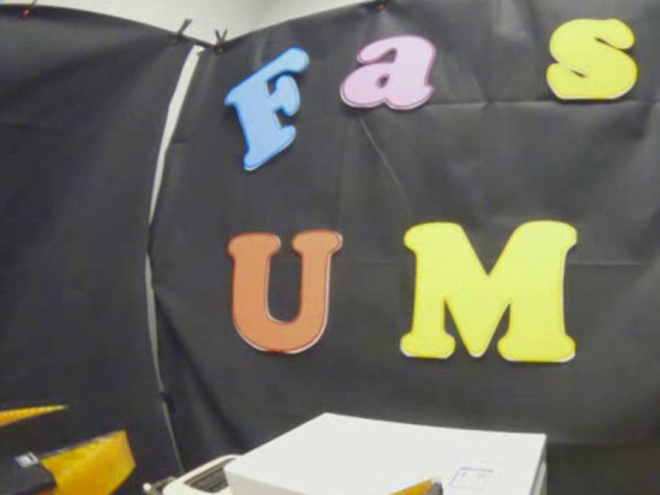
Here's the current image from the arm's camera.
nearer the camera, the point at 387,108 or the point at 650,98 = point at 650,98
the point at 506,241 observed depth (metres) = 0.84
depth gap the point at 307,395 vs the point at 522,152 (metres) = 0.18
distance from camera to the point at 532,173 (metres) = 0.83
